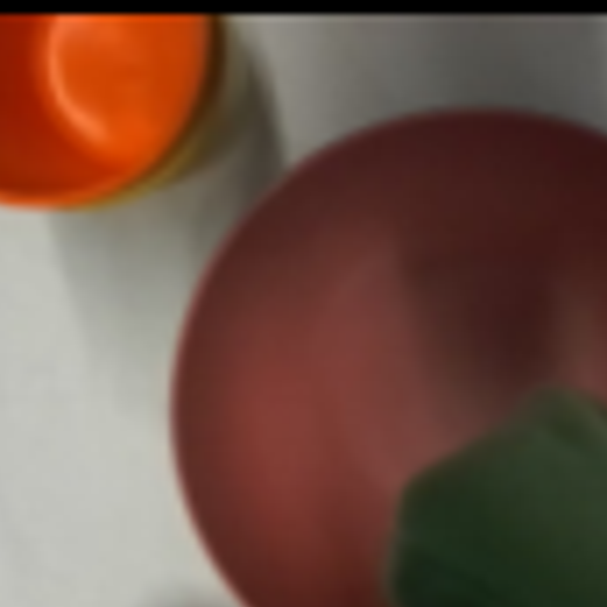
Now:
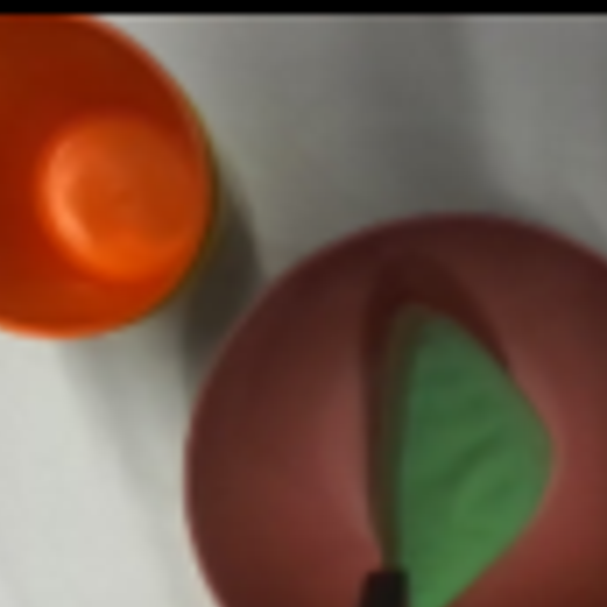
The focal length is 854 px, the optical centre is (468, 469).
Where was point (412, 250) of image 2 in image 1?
[452, 152]
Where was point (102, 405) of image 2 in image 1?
[97, 309]
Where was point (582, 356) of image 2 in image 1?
out of view
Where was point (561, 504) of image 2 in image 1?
hidden
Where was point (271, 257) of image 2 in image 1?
[296, 157]
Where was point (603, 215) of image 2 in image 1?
out of view
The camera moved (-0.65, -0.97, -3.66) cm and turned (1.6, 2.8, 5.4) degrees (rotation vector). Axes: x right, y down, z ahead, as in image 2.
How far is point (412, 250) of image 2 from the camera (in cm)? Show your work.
Match in image 1: (452, 152)
Lens distortion: small
With the camera's turn undone = (452, 152) rotated by (-1.6, -2.8, -5.4) degrees = (382, 183)
Disparity in y = 183 - 250 = -67 px
Pixels from centre = 183 - 469 = -286 px
Depth = (focal length * move down - pixels from centre * move ahead) / disparity = (854 * (-0.97) - (-286) * (-3.66)) / (-67) = (-828.38 - 1046.76) / (-67) = -1875.14 / (-67) = 28.0 cm
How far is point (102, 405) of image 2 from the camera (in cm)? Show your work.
Match in image 1: (97, 309)
Lens distortion: small
With the camera's turn undone = (97, 309) rotated by (-1.6, -2.8, -5.4) degrees = (35, 368)
Disparity in x = 35 - 102 = -67 px
Pixels from centre = 35 - 468 = -433 px
Depth = (focal length * move right - pixels from centre * move ahead) / disparity = (854 * (-0.65) - (-433) * (-3.66)) / (-67) = (-555.1 - 1584.78) / (-67) = -2139.88 / (-67) = 31.9 cm
